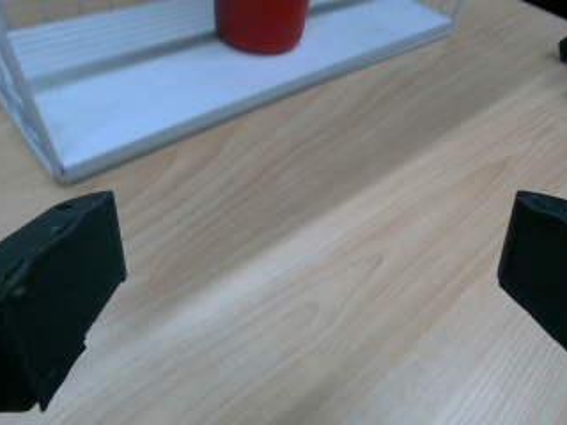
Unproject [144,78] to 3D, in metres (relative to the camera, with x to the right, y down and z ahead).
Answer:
(-0.095, -0.091, 0.261)

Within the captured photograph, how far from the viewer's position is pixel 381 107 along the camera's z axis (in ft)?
0.99

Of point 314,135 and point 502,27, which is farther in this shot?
point 502,27

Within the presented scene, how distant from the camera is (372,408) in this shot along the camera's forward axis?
0.16m

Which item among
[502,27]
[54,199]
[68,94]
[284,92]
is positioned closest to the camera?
[54,199]

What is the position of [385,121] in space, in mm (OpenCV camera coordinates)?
(77, -69, 291)

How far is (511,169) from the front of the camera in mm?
277

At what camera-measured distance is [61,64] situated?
0.26 meters

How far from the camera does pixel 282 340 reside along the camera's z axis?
6.87 inches

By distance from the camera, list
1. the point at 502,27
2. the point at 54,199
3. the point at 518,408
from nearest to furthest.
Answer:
the point at 518,408, the point at 54,199, the point at 502,27

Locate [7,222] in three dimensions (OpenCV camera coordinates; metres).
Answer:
(-0.140, 0.005, 0.194)

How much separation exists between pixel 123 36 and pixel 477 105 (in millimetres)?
292

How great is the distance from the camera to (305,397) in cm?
16.1

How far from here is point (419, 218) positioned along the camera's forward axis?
0.23 meters

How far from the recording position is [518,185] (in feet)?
0.87

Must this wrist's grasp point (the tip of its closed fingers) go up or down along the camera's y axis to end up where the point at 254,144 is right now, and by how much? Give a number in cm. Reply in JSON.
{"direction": "up", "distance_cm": 4.7}

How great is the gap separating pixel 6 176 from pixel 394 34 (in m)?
0.33

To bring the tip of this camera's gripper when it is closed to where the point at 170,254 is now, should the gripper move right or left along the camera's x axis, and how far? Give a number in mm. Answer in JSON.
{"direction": "left", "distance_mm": 67}

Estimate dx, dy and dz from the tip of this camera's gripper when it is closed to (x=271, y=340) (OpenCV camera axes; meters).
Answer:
(-0.015, 0.056, 0.062)

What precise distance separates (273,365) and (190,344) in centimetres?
3.8

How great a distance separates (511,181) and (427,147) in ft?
0.20

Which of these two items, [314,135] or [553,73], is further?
[553,73]

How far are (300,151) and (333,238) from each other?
0.231 ft

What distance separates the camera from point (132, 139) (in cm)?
22.5

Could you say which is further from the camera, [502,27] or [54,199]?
[502,27]

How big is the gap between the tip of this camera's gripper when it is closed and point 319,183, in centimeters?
13.1

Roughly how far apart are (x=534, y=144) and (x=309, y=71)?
187mm
